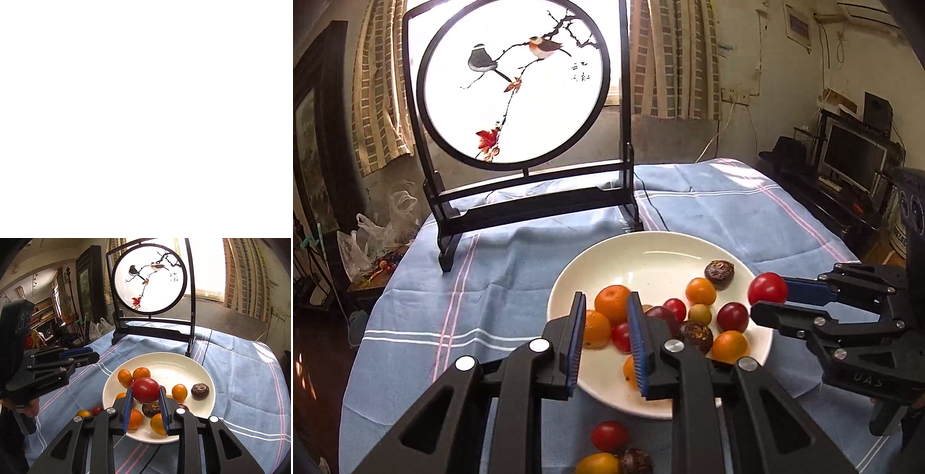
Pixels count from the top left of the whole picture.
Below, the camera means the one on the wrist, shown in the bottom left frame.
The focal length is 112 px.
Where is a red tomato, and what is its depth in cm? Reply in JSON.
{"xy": [145, 390], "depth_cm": 10.7}
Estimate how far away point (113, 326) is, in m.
1.297
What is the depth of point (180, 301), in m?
0.930
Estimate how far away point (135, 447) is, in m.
0.163
